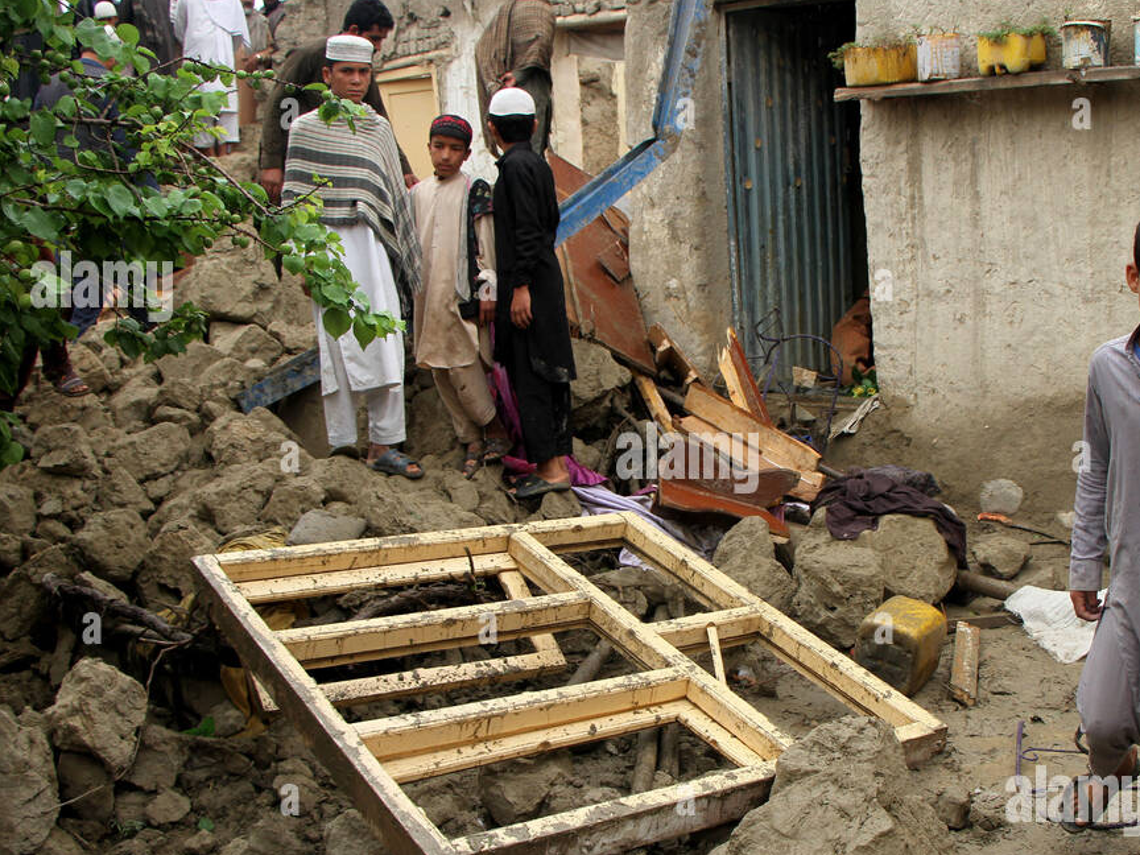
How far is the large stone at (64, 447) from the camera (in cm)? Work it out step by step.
Edge pixels: (31, 455), (95, 455)
Actual size ~ 27.2 cm
Size in pixels = 95 - 31 = 64 px
Focal length ~ 1310 px
Depth = focal length * actual size / size in pixels = 1310 * 27.2 / 64 = 556.8 cm
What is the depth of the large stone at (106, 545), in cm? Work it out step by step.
Edge pixels: (71, 542), (150, 542)
Actual size ~ 30.8 cm
Size in pixels = 150 - 71 = 79 px
Depth = focal length * actual size / size in pixels = 1310 * 30.8 / 79 = 510.7 cm
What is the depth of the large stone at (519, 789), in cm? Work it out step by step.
Edge pixels: (479, 791), (568, 773)
Actual size ~ 29.5 cm
Size in pixels = sqrt((568 - 479)**2 + (791 - 773)**2) = 91 px
Depth = focal length * actual size / size in pixels = 1310 * 29.5 / 91 = 424.7 cm
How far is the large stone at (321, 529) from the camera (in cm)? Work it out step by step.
Edge pixels: (290, 531), (366, 523)
Actual size ~ 31.6 cm
Size in pixels = sqrt((366 - 290)**2 + (531 - 523)**2) = 76 px
Depth = focal length * actual size / size in pixels = 1310 * 31.6 / 76 = 544.7 cm
